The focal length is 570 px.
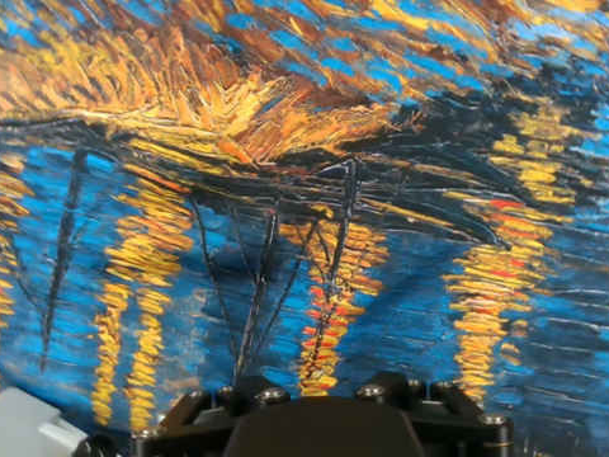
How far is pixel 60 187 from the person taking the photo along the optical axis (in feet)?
1.599

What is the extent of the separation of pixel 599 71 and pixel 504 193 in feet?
0.393

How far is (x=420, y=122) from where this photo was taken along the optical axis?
1.513ft

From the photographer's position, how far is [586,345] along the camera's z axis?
46.2cm

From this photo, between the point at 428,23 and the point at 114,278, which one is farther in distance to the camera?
the point at 114,278

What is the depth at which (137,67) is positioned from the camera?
1.563 ft

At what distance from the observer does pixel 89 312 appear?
0.493 metres

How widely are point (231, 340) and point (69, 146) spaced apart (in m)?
0.210

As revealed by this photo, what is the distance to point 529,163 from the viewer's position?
45.7 cm

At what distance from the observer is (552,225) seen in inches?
18.09

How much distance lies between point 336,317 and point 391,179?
0.123 meters

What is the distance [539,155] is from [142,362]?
1.217ft

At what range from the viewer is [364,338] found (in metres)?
0.475

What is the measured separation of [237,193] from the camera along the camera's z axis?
47.5 cm

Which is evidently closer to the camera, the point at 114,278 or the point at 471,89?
the point at 471,89

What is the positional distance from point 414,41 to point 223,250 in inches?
9.01

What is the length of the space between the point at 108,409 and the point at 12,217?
0.592 ft

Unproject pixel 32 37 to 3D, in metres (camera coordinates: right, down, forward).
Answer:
(-0.222, -0.156, 0.481)

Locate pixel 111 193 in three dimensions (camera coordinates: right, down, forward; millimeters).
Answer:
(-160, -29, 484)

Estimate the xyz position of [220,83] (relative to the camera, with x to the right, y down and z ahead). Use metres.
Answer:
(-0.068, -0.118, 0.470)
